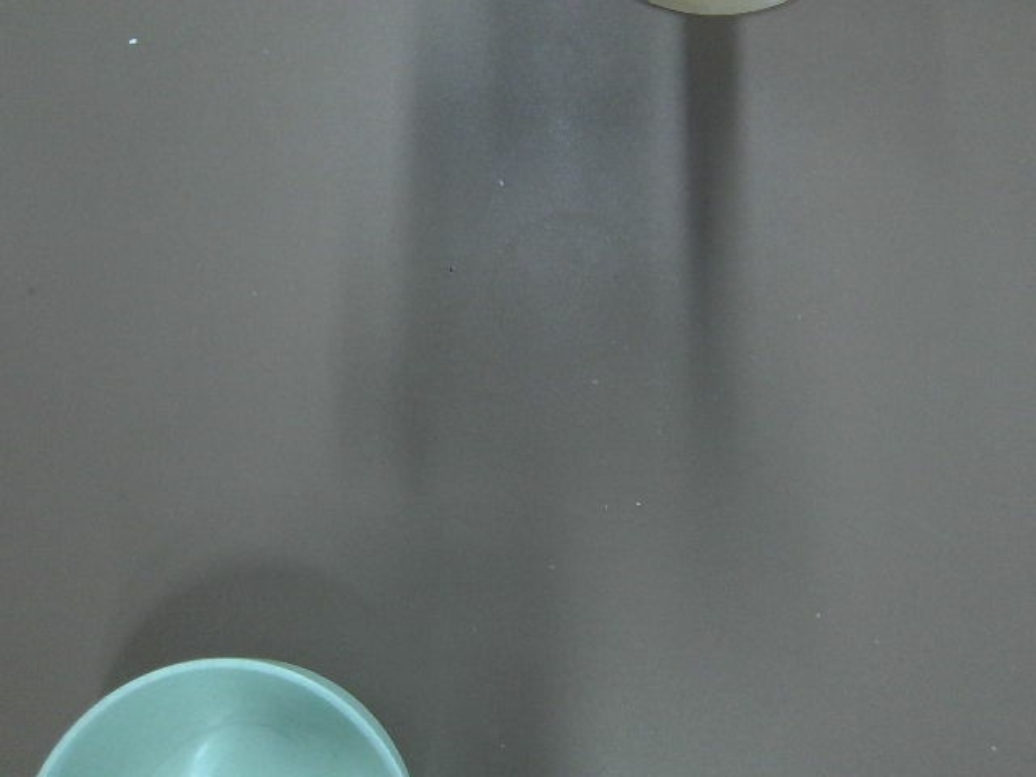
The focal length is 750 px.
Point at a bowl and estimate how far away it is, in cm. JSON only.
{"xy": [211, 716], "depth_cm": 28.1}
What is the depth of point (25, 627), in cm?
30.5
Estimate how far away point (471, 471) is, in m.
0.31
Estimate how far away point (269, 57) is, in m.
0.34
